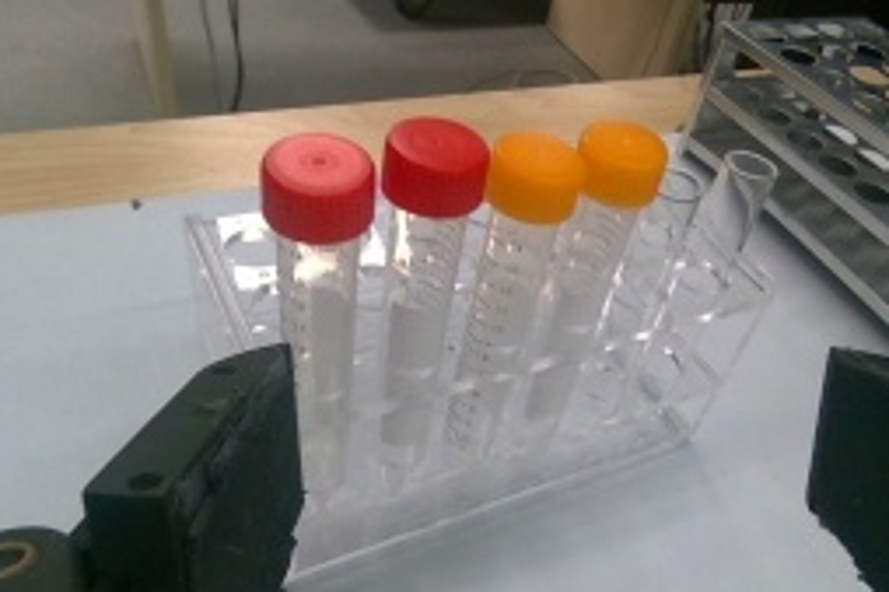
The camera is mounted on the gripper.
Query: Suppose the red cap @ [316, 176] and the orange cap @ [533, 183] swapped spots. In the image, which side of the orange cap @ [533, 183] would the red cap @ [316, 176] then be on: left or right?
Result: right
Query: Which side of the orange cap @ [533, 183], left or right in the camera view, faces away from the red cap @ [316, 176]?
Result: right
